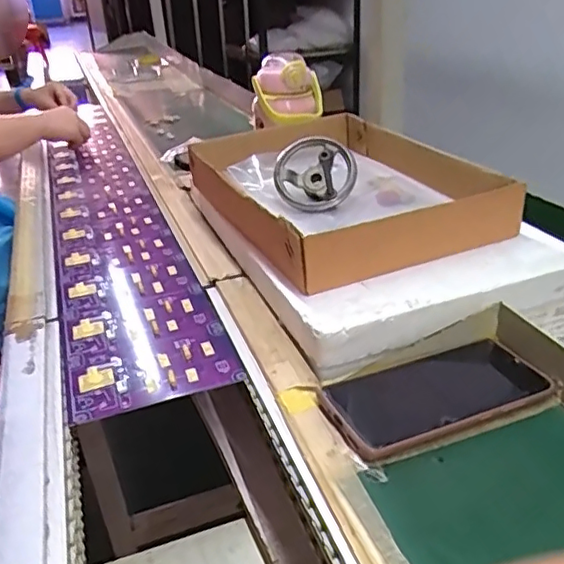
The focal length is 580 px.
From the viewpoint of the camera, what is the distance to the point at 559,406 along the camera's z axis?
17.02 inches

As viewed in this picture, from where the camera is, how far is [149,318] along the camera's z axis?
1.910 ft

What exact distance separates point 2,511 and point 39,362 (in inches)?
6.66

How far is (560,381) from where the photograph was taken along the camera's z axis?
43.8cm

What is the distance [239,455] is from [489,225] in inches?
13.38

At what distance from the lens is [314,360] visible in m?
0.48

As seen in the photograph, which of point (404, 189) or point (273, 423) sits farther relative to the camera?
point (404, 189)

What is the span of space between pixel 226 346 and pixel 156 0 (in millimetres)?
2257

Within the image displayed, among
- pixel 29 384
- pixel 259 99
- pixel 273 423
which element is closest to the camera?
pixel 273 423

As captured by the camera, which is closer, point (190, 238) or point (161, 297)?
point (161, 297)

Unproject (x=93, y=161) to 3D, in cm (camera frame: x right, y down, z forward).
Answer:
(-38.2, -24.4, 118.3)

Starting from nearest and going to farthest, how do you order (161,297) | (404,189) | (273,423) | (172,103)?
(273,423) < (161,297) < (404,189) < (172,103)

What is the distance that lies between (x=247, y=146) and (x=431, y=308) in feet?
1.44

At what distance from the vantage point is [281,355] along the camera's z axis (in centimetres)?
49.5

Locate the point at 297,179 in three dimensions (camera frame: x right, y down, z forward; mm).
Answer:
(19, -124, 707)

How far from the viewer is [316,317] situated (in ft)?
1.60

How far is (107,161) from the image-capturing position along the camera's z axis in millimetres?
1162

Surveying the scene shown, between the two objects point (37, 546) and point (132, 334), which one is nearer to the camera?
point (37, 546)

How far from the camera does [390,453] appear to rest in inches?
15.07

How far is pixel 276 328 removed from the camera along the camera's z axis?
0.53 metres

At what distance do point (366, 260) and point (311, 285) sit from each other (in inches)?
2.21

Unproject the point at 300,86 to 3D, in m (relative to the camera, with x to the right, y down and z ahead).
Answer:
(0.028, -0.298, 0.891)

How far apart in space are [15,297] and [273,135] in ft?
1.38
